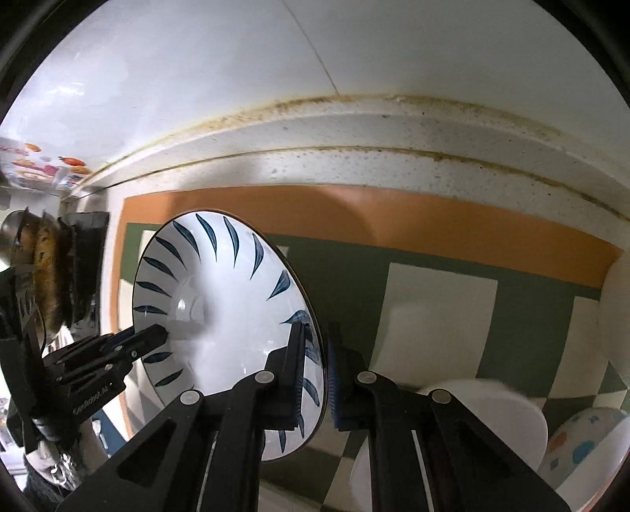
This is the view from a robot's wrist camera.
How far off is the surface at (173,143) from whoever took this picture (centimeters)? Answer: Depth: 18.9 cm.
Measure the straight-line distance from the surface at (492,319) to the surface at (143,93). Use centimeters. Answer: Straight line: 29.0 cm.
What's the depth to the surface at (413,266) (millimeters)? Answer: About 142 mm from the camera.
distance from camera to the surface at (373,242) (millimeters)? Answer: Somewhere near 153 mm.
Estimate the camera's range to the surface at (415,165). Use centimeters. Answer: Estimated at 14.2 cm.
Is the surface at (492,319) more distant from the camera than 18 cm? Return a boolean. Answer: False
